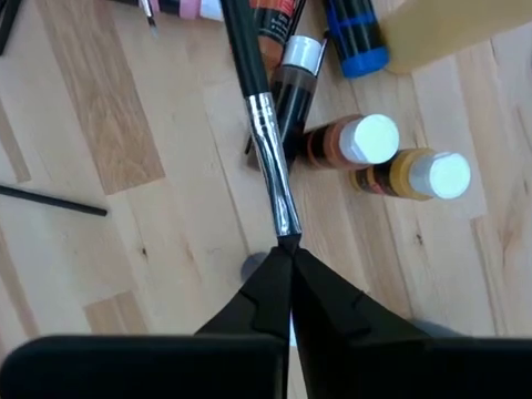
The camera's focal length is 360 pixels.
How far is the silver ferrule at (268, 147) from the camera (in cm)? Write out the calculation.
Real size: about 4.0 cm
Endpoints: (257, 94), (288, 235)
Size in the image = sqrt((288 - 257)^2 + (235 - 94)^2) = 144 px
Distance = focal length * real size / size in the image = 360 * 4.0 / 144 = 10.0 cm
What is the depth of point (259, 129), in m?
0.097
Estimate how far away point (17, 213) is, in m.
0.254
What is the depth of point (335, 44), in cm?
27.4
